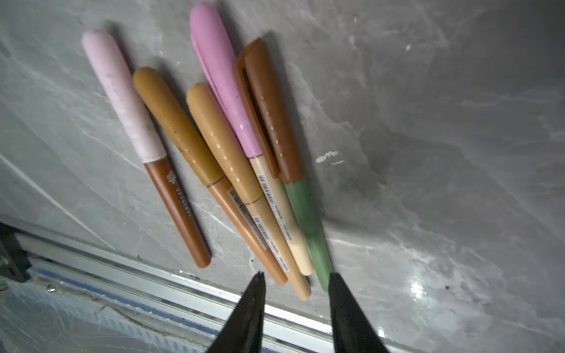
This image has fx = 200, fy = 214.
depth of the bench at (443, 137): 8.6 cm
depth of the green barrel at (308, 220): 10.6 cm
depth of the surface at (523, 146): 8.2 cm
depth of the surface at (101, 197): 14.6 cm
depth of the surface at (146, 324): 20.5 cm
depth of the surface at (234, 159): 9.7 cm
